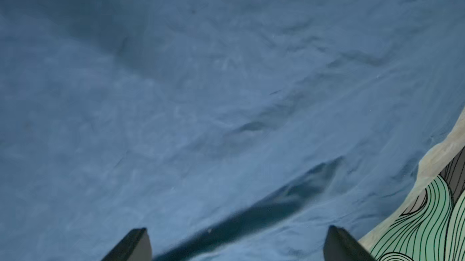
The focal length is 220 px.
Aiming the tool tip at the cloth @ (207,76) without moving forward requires 0.8 inches to the left and 1.5 inches up.
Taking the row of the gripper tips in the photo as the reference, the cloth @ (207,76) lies above it.
